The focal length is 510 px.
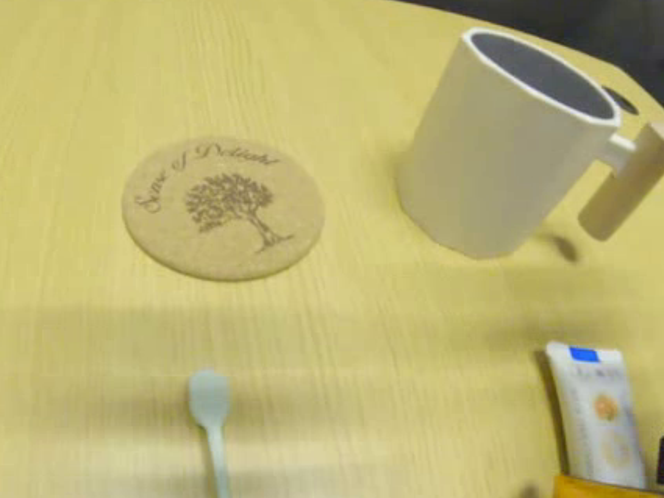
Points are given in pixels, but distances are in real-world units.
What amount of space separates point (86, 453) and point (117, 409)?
22 millimetres

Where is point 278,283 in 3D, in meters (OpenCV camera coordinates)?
(-0.023, 0.017, 0.217)

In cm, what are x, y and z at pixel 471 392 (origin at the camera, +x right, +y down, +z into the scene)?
(6.3, 6.8, 20.5)

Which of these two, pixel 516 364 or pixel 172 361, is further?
pixel 516 364

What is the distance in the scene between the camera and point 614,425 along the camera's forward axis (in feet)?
0.624

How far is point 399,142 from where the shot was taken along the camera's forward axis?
1.024 ft

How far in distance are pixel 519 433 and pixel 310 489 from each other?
3.93 inches

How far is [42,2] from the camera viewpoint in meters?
0.384

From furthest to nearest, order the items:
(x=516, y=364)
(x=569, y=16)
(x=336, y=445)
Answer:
(x=569, y=16) → (x=516, y=364) → (x=336, y=445)

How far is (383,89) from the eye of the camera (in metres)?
0.358

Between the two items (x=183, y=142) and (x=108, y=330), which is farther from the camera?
(x=183, y=142)

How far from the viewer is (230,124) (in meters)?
0.286

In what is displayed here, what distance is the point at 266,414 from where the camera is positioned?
17.5cm

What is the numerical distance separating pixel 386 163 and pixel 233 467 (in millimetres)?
210

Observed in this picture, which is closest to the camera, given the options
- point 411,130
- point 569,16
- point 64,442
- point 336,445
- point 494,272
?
point 64,442

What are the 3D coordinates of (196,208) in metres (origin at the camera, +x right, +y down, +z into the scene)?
(-0.063, -0.023, 0.229)

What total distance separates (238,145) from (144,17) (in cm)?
22.6

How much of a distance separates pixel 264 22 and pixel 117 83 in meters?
0.172

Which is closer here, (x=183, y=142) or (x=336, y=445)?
(x=336, y=445)

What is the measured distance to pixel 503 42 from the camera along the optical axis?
23.0 cm

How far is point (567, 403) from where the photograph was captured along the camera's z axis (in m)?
0.197

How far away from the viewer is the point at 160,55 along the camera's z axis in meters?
0.330

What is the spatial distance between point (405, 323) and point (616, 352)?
0.382 ft
